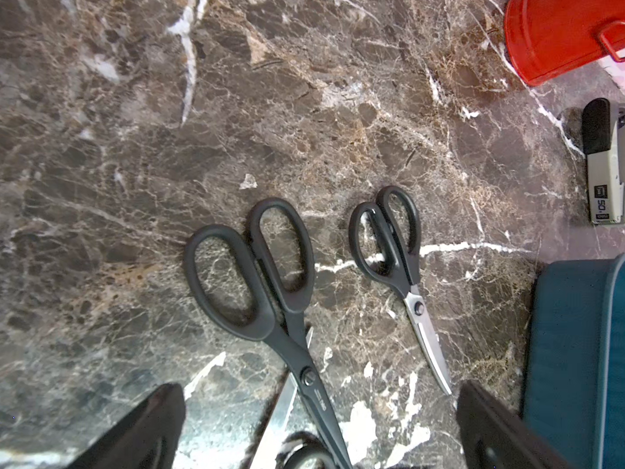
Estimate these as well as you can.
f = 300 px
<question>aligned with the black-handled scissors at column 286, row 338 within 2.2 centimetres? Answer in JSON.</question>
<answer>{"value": false}</answer>
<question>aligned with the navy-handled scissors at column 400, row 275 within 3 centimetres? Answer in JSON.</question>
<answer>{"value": false}</answer>
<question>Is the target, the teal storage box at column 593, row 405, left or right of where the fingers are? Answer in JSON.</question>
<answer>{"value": "right"}</answer>
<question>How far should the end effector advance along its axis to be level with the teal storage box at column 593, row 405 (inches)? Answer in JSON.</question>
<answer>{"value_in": 3.6}</answer>
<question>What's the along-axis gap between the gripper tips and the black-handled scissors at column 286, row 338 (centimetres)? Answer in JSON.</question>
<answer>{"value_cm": 6.4}</answer>
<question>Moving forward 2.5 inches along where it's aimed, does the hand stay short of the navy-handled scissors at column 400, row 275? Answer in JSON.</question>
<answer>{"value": true}</answer>
